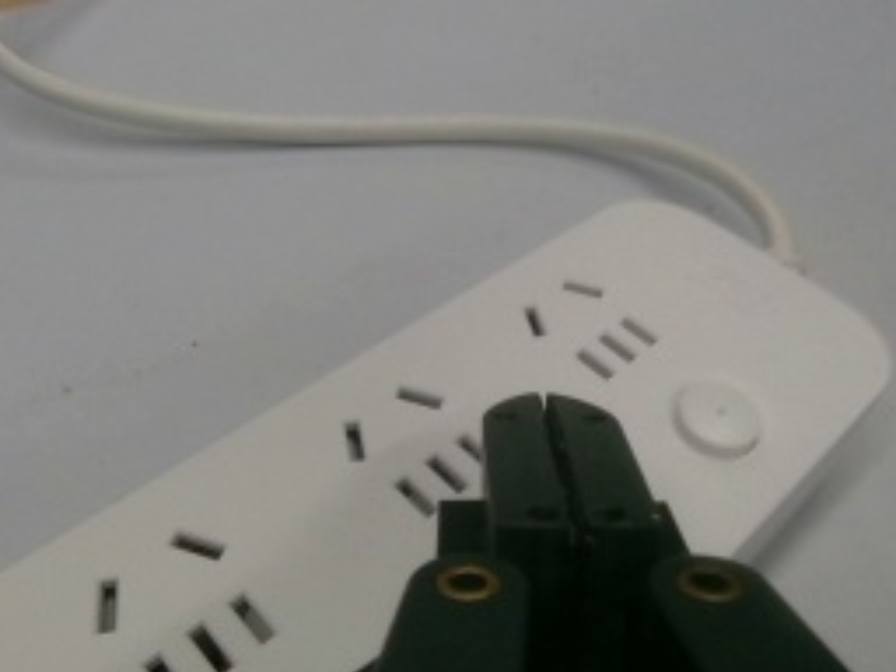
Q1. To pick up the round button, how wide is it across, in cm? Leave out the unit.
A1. 1.4

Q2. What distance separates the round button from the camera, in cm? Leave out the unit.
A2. 12.9

